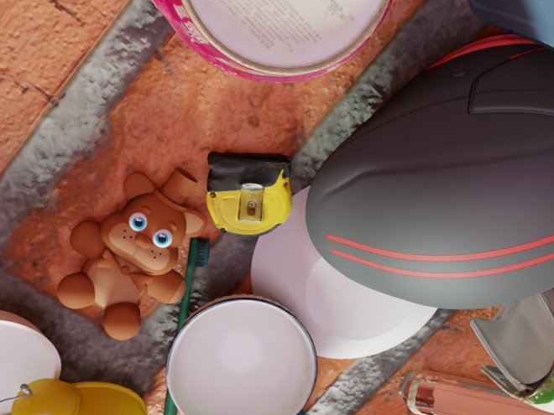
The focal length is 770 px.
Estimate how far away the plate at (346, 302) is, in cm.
63.8
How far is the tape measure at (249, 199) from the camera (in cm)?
58.7
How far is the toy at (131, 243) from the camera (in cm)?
57.6
